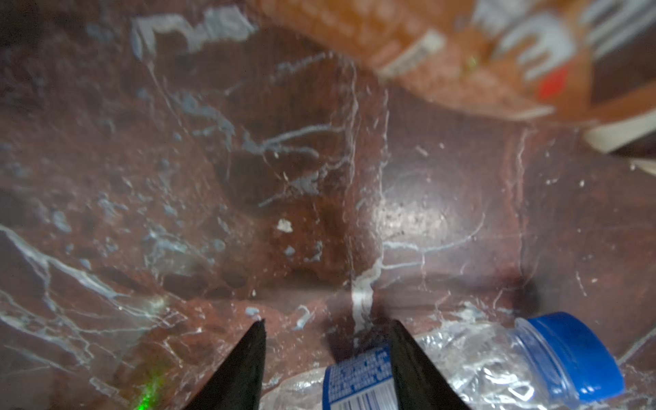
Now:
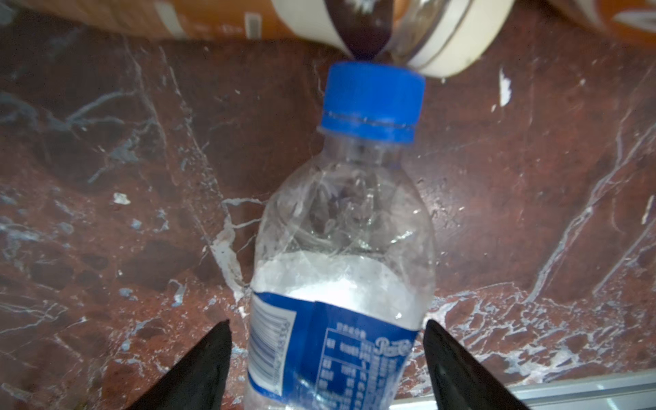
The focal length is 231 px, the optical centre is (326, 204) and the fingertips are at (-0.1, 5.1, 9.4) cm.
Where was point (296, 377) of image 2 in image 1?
out of view
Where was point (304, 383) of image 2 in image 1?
out of view
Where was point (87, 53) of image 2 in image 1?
[311, 83]
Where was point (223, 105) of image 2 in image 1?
[423, 155]
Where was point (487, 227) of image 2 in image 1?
[608, 300]
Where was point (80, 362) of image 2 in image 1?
[179, 367]
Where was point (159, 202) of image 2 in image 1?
[321, 235]
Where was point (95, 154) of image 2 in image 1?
[277, 181]
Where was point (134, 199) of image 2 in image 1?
[297, 227]
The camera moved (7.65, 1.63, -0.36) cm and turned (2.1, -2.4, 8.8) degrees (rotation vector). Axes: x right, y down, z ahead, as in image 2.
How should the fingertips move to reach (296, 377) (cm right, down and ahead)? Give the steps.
In image 1: out of view, so can't triangulate
Depth by eye ≈ 7.5 cm
Right of the camera ≈ -1.0 cm
Down from the camera ≈ 5.3 cm
From the fingertips = (right, down, depth) − fingertips = (-1.0, 5.3, 7.5) − (-0.1, 5.1, 9.4) = (-0.9, 0.2, -1.9) cm
Between the fingers? yes
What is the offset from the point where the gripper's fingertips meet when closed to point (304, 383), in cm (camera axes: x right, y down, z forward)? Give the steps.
In image 1: out of view, so can't triangulate
Depth by eye ≈ 7.5 cm
Right of the camera ≈ -0.7 cm
Down from the camera ≈ 5.4 cm
From the fingertips = (right, down, depth) − fingertips = (-0.7, 5.4, 7.5) − (-0.1, 5.1, 9.4) = (-0.6, 0.3, -1.9) cm
Between the fingers? yes
